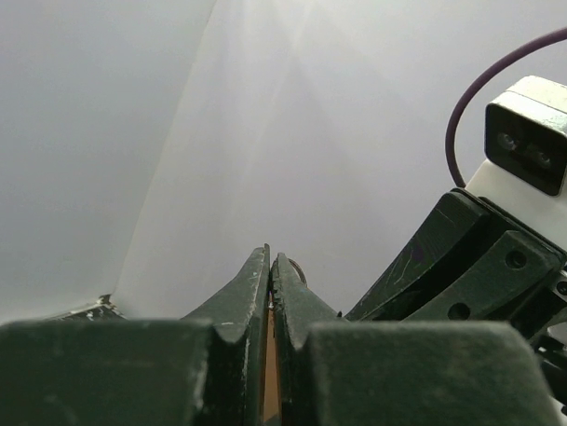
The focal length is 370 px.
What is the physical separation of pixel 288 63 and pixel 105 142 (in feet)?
1.349

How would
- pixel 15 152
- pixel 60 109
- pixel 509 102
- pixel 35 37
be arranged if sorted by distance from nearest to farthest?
pixel 509 102, pixel 35 37, pixel 15 152, pixel 60 109

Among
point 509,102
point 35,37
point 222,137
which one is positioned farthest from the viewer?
point 222,137

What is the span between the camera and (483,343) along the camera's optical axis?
0.033 metres

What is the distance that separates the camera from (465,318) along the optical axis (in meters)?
0.164

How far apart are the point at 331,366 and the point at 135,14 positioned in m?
0.807

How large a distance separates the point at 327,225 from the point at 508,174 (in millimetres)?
558

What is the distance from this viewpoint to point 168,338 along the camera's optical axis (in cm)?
3.3

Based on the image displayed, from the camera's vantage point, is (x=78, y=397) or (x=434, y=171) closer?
(x=78, y=397)

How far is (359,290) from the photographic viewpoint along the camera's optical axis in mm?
719

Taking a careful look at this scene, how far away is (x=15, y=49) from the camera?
21.02 inches

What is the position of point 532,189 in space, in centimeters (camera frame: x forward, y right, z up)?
(17.6, 11.9, 1.1)

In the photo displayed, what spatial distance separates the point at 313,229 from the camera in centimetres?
75.0

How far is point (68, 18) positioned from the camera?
58.1 centimetres

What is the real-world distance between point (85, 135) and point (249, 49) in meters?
0.386

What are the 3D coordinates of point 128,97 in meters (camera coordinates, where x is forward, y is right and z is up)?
(0.742, -0.321, 0.238)

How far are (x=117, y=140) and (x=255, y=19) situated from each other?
0.395 meters

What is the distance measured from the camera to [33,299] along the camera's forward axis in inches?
28.51

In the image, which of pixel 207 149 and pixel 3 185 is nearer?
pixel 3 185

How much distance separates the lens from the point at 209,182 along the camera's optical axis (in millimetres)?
833

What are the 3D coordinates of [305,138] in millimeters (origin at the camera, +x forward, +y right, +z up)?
(752, 45, 152)

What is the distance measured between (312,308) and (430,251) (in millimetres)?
114

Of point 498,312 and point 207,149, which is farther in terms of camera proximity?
point 207,149
